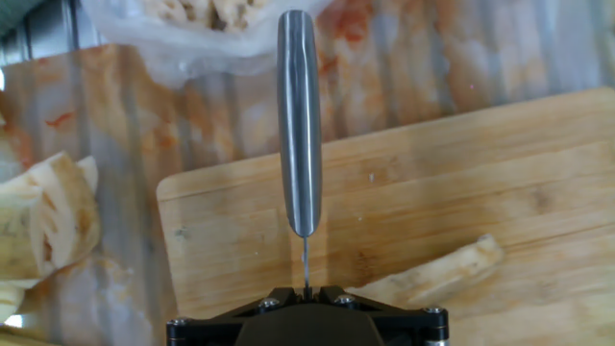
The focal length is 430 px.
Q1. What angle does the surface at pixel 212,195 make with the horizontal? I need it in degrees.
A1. 0

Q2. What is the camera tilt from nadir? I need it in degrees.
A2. 6

